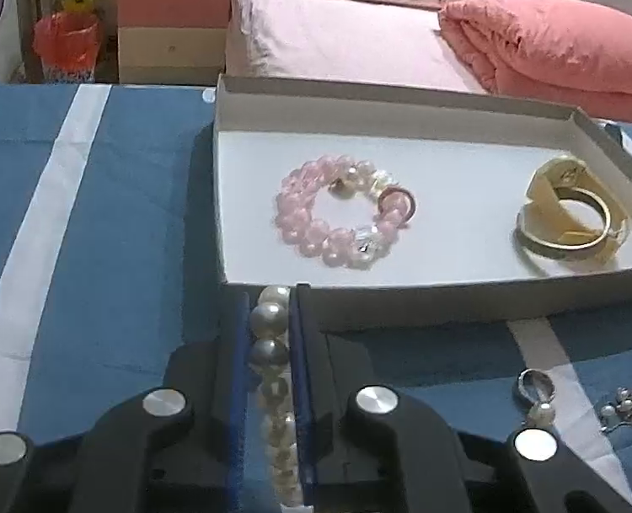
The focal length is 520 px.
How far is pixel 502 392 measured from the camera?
0.763 feet

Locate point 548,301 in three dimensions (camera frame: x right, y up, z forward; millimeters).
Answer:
(124, -27, 259)

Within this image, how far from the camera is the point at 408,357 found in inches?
9.51

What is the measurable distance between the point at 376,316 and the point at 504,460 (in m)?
0.169

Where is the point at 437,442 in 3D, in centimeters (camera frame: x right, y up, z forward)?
(1.8, -2.7, 7.1)

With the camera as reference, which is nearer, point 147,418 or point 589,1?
point 147,418

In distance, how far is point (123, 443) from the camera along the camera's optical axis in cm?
6.7

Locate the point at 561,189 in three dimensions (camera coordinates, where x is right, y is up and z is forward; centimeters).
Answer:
(17.2, 4.1, 33.1)

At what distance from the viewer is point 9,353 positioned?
0.202m

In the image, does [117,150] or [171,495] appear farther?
[117,150]

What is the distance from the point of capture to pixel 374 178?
0.325 m

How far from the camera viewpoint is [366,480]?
2.75 inches

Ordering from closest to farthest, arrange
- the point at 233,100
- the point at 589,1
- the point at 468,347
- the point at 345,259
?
the point at 468,347, the point at 345,259, the point at 233,100, the point at 589,1

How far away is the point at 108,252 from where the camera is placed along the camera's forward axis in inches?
10.17

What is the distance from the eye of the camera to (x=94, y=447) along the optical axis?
6.5 centimetres

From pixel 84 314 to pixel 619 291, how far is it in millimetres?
292

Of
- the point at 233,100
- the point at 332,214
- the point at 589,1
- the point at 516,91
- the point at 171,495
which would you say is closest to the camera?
the point at 171,495

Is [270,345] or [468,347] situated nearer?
[270,345]

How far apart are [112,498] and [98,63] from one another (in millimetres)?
2143

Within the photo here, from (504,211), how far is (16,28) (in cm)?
202.1

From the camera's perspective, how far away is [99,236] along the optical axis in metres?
0.266

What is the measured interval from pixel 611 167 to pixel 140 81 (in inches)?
73.17

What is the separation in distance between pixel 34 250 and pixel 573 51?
1287mm
